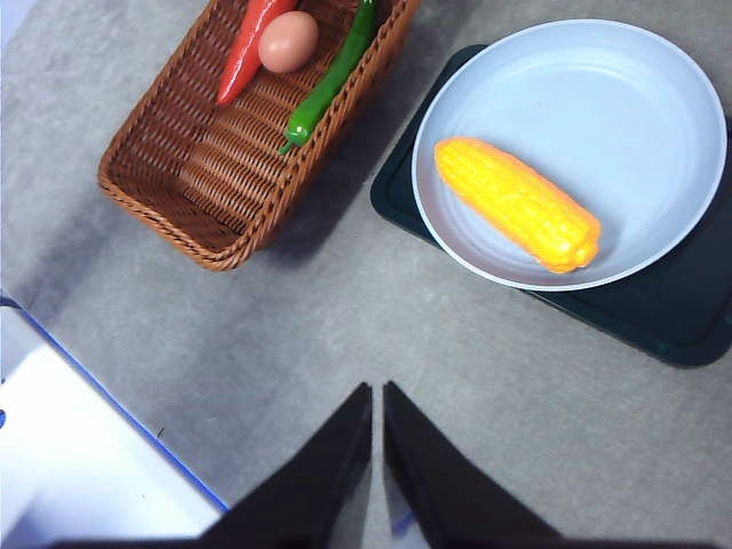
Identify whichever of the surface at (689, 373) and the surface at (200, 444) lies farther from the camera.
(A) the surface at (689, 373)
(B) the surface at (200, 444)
B

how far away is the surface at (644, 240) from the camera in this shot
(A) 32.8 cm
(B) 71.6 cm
A

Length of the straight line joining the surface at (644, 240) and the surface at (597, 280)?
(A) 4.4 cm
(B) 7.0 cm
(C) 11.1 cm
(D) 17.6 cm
A

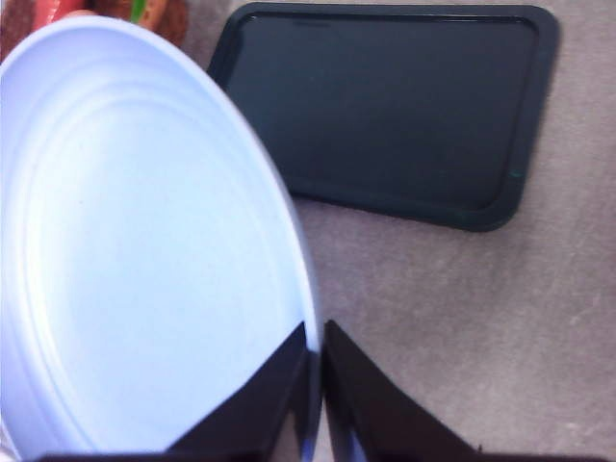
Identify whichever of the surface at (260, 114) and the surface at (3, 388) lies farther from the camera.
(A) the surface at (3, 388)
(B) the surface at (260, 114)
B

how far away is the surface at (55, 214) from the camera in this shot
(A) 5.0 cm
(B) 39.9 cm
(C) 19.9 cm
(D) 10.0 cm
C

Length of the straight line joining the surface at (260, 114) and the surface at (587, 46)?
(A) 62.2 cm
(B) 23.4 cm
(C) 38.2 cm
B

